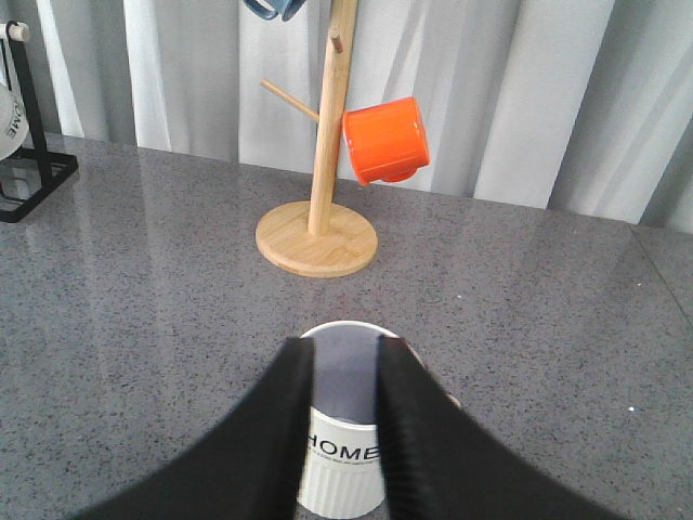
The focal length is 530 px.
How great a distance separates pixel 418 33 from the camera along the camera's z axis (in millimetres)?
588

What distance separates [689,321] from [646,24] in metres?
0.312

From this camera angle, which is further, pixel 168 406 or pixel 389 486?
pixel 168 406

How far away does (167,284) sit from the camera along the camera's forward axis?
497 millimetres

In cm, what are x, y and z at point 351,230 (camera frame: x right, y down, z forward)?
(0.9, -1.9, 58.6)

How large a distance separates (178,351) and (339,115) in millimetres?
252

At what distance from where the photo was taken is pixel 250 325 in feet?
1.527

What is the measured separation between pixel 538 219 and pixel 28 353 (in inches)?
22.32

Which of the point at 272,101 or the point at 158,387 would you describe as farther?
the point at 272,101

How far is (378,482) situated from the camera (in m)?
0.321

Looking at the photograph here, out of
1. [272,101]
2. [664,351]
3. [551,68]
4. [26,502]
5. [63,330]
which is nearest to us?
[26,502]

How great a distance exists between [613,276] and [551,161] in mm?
157

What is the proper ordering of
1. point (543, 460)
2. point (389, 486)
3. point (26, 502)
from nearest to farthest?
1. point (389, 486)
2. point (26, 502)
3. point (543, 460)

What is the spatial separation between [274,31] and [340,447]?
48.3 cm

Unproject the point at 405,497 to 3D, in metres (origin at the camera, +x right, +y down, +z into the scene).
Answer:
(0.008, 0.034, 0.072)

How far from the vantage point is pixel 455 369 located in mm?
453

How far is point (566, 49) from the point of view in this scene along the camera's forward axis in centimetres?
57.9

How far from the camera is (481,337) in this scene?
489mm

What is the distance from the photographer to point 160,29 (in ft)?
2.043

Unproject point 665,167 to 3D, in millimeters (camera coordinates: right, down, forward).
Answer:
(389, -97, 650)

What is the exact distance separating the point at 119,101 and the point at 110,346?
15.57 inches

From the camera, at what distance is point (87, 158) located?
2.181 ft

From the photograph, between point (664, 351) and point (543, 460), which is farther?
point (664, 351)
